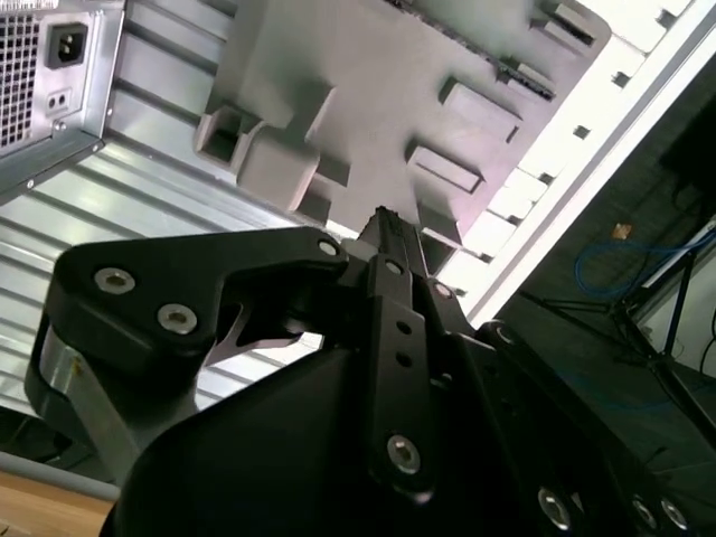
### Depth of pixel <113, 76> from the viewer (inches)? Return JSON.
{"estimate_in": 12}

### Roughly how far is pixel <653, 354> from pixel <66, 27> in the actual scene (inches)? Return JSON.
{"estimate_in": 49}

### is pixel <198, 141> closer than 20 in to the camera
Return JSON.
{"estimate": true}

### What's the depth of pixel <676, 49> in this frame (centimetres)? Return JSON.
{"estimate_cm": 28}

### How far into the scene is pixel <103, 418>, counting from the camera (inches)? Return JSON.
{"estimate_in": 3}

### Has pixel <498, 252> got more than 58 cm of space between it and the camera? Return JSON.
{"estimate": false}

